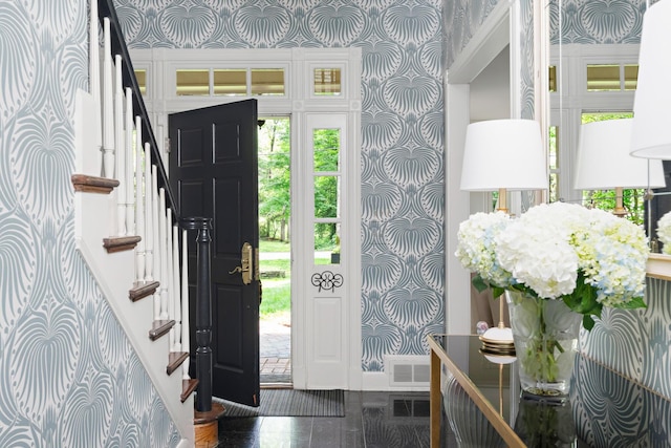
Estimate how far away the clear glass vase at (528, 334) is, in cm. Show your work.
Edges: (544, 300), (544, 395)
Real size ≈ 22.6 cm
Size in the image = 395 - 300 = 95 px
Focal length ≈ 610 px
Distance = focal length × real size / size in the image = 610 × 22.6 / 95 = 145.1 cm
